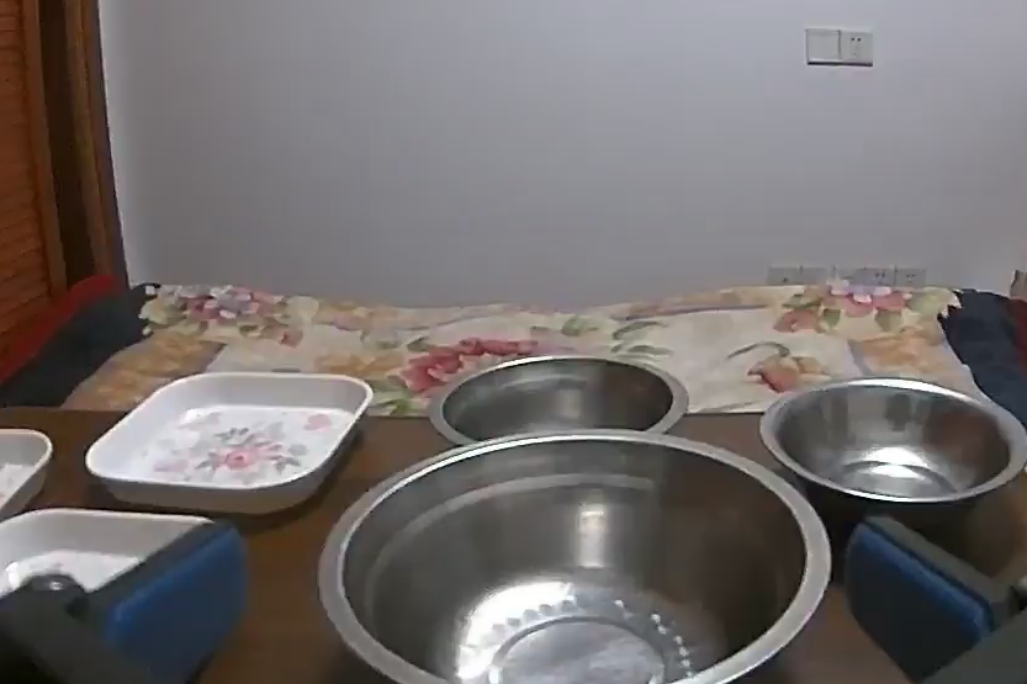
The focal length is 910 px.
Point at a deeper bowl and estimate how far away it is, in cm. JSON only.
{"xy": [585, 576], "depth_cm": 37.3}
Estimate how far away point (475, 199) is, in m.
2.347
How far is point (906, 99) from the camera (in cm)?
217.7
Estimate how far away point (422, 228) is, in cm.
238.3
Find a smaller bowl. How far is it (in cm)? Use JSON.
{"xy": [530, 392], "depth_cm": 50.9}
